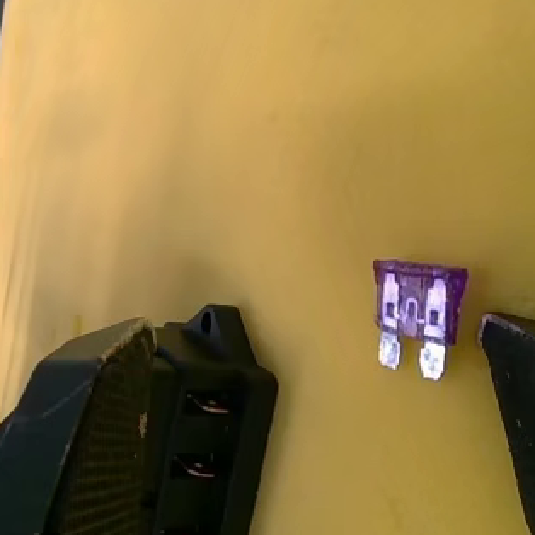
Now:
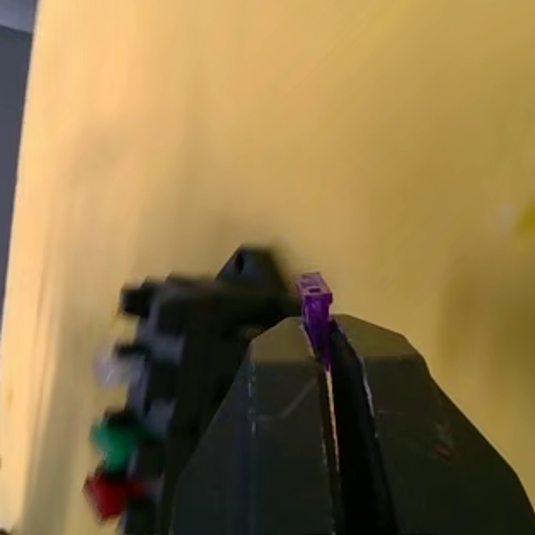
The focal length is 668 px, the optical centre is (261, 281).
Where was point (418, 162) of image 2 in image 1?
[388, 229]
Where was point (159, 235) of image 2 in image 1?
[122, 242]
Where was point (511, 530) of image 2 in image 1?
on the gripper
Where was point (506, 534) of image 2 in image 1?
on the gripper
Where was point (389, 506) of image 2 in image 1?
on the gripper
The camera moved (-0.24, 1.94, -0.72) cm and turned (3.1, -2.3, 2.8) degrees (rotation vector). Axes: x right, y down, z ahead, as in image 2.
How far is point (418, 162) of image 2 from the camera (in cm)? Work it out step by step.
Match in image 1: (388, 229)
Lens distortion: small
With the camera's turn undone = (388, 229) rotated by (-3.1, 2.3, -2.8) degrees = (414, 258)
Shift in y = 258 − 162 = 96 px
Pixels from centre = 258 − 281 = -23 px
Depth = (focal length × move down − pixels from centre × move ahead) / shift = (668 × 1.94 − (-23) × (-0.72)) / 96 = (1295.92 − 16.56) / 96 = 1279.36 / 96 = 13.3 cm
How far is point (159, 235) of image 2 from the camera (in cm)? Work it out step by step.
Match in image 1: (122, 242)
Lens distortion: small
With the camera's turn undone = (122, 242) rotated by (-3.1, 2.3, -2.8) degrees = (149, 284)
Shift in y = 284 − 235 = 49 px
Pixels from centre = 284 − 281 = 3 px
Depth = (focal length × move down − pixels from centre × move ahead) / shift = (668 × 1.94 − 3 × (-0.72)) / 49 = (1295.92 − (-2.16)) / 49 = 1298.08 / 49 = 26.5 cm
